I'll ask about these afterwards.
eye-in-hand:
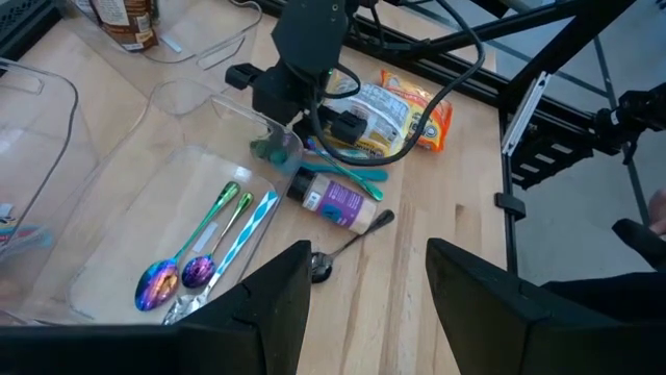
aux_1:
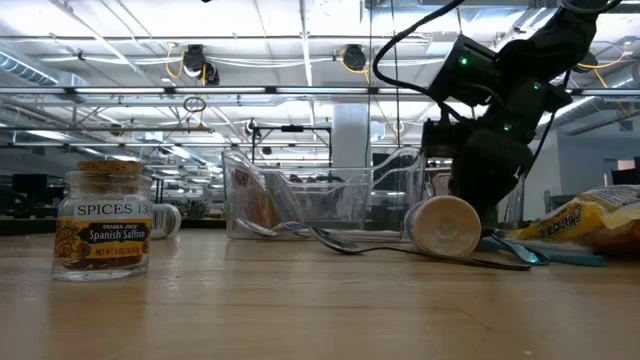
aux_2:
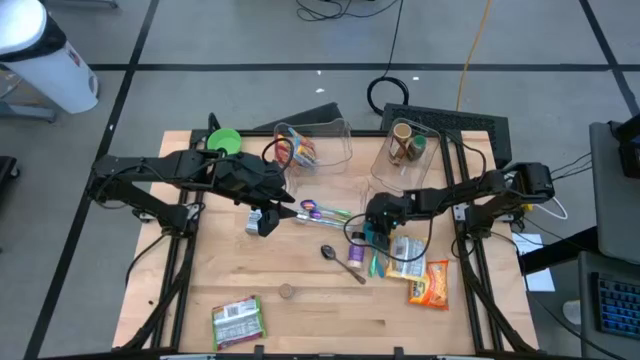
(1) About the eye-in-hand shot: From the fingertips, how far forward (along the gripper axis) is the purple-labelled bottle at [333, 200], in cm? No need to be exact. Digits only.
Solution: 29
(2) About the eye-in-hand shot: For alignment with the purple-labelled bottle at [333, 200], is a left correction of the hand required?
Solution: yes
